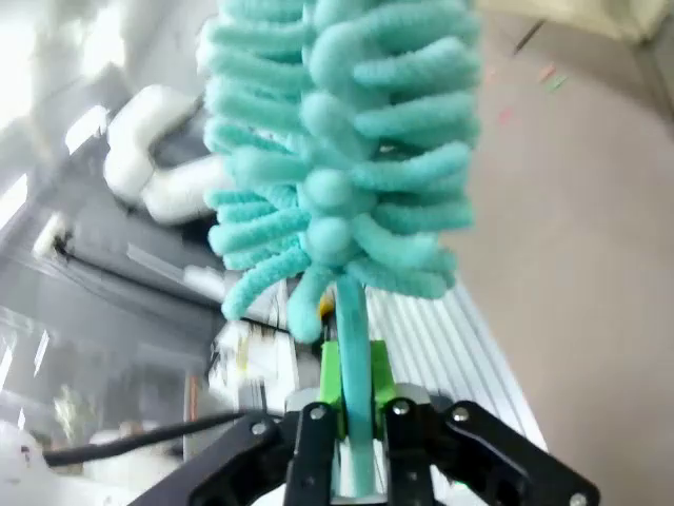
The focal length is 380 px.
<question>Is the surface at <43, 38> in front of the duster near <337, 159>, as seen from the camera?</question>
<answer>no</answer>
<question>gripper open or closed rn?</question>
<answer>closed on a teal handle</answer>
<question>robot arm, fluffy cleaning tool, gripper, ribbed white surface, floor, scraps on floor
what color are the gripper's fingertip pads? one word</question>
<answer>Green</answer>
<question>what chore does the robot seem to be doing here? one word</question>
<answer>Cleaning</answer>
